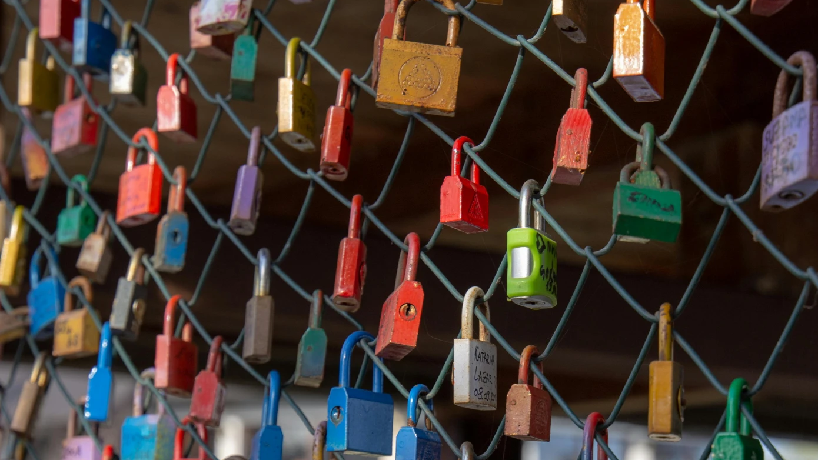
The direct distance between the green padlock seen at (531, 256) and the blue padlock seen at (358, 410) works out to 139 mm.
In this image, the depth of the surface at (230, 3) is roughly 1196 mm.
As far as I can tell, the blue padlock seen at (358, 410) is 1068 mm from the camera.
From the lens, the surface at (648, 203) is about 952 mm away.
From the viewpoint of this photo, the green padlock seen at (531, 256) is 985 mm away.
